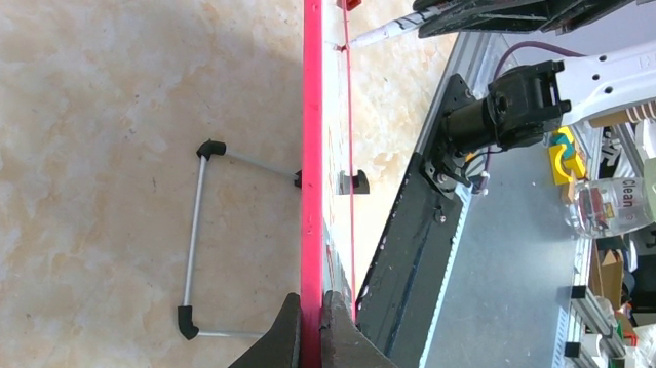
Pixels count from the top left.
How far off is the white marker from the hand's fingertips? I need it in metres. Return JSON. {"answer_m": 0.225}
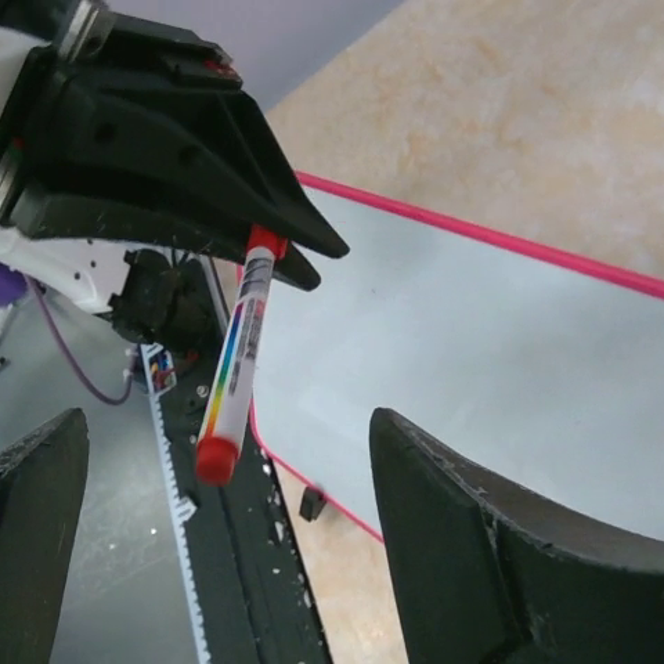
How far off is the red-capped marker pen from the hand's fingertips? I need it in metres. Return JSON. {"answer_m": 0.002}
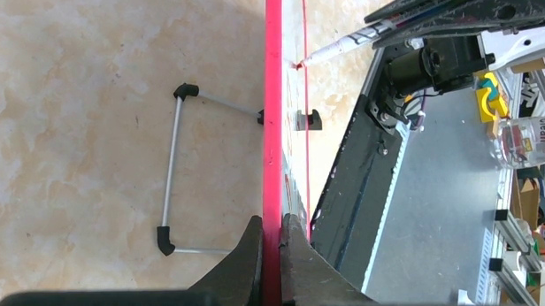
How far off is the marker from the hand's fingertips? I need it in metres. Return JSON. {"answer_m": 0.159}
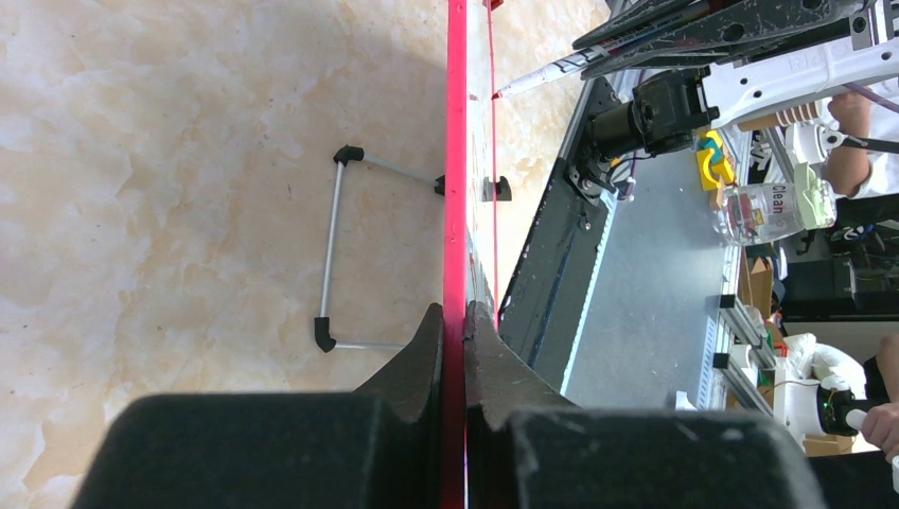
How far off is the white marker at 566,66 from the hand's fingertips? I need it in metres. Return JSON. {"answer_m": 0.178}
